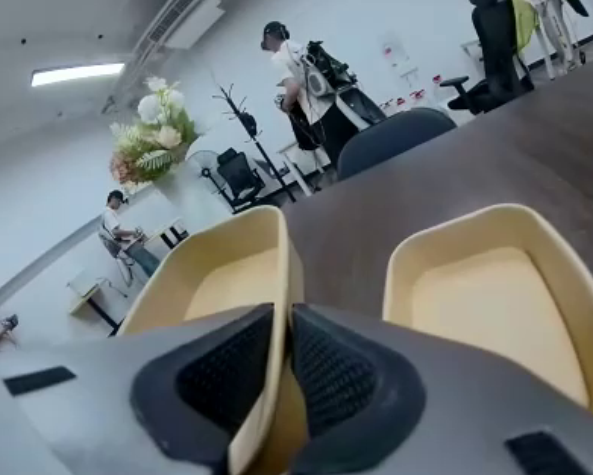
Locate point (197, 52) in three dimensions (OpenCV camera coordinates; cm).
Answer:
(-150.2, -272.8, 254.6)

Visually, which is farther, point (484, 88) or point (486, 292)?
point (484, 88)

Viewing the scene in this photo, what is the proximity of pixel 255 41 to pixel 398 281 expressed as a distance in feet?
11.32

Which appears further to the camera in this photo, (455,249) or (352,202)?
(352,202)

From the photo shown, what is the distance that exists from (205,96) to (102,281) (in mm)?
2998

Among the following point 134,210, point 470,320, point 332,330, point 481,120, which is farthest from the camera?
point 134,210

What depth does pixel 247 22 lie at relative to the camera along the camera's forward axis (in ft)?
7.11

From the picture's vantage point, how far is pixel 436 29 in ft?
5.60

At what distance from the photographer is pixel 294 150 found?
10.259ft

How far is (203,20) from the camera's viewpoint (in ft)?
6.38

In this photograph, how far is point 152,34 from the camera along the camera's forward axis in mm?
1800

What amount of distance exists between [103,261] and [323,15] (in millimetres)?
4225

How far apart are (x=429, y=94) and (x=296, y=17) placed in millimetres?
1901

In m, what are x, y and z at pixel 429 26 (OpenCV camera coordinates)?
(1.590, -2.306, 1.709)

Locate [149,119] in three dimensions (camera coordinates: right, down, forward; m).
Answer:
(-0.230, -0.175, 0.282)

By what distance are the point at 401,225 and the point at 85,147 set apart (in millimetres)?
3991

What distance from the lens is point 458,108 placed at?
126.6 centimetres

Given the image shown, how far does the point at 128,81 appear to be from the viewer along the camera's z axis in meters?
2.44

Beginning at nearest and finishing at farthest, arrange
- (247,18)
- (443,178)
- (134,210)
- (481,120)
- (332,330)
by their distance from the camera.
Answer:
1. (332,330)
2. (443,178)
3. (481,120)
4. (247,18)
5. (134,210)

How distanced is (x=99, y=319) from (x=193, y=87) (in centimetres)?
357.8

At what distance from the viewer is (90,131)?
2.44 metres

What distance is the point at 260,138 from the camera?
3.16 metres

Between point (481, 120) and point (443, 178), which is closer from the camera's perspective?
point (443, 178)
